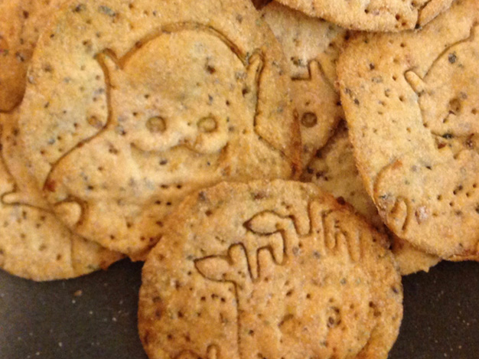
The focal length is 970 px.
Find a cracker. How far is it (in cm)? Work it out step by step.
Location: (152, 105)
Edges: (37, 185), (265, 27)
Size in the image = √((265 − 37)² + (185 − 27)²) = 277 px
True size ≈ 7.0 cm
Distance from the camera = focal length × true size / size in the image = 970 × 7.0 / 277 = 24.5 cm
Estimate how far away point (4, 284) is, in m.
0.260
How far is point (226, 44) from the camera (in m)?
0.248
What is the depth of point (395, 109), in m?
0.254
